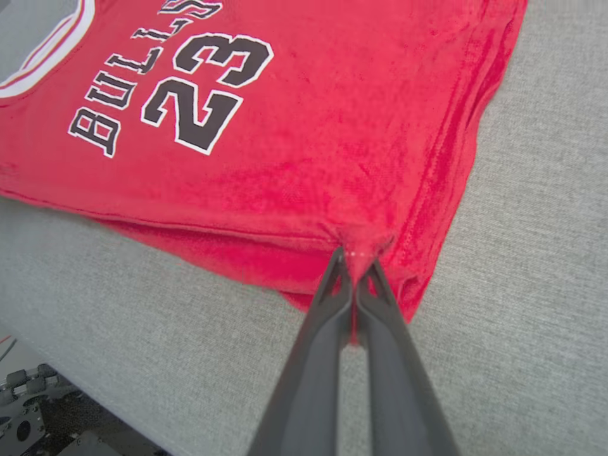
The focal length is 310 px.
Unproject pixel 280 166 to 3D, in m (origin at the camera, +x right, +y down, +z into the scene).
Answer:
(-0.014, -0.036, 0.185)

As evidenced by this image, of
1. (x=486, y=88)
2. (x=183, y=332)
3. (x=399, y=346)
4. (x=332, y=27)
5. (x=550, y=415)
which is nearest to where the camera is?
(x=399, y=346)

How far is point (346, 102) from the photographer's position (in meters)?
0.185

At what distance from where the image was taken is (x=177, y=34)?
0.853ft

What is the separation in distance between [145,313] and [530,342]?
20.7 centimetres

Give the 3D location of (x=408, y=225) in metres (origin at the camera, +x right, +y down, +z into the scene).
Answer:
(0.051, -0.001, 0.149)

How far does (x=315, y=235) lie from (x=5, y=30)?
0.535 meters

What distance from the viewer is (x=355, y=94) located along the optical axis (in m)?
0.185

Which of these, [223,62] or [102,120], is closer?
[223,62]

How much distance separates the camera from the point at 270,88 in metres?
0.207

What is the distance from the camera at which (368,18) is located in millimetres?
203

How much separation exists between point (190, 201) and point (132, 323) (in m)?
0.083

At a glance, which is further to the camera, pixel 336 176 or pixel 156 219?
pixel 156 219

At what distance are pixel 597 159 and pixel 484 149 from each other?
0.053 metres

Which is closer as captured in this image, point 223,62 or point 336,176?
point 336,176

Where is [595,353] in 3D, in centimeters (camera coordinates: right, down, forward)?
(12.0, 5.2, 11.3)

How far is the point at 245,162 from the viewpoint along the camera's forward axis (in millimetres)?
195

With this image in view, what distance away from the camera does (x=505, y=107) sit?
0.155 metres

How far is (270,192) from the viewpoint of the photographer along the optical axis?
18.2 centimetres

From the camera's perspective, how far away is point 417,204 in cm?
15.1

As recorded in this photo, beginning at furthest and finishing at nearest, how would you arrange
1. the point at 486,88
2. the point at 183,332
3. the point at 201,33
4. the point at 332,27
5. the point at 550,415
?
1. the point at 201,33
2. the point at 332,27
3. the point at 183,332
4. the point at 486,88
5. the point at 550,415

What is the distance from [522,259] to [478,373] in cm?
5.5

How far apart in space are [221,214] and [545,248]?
0.169 metres
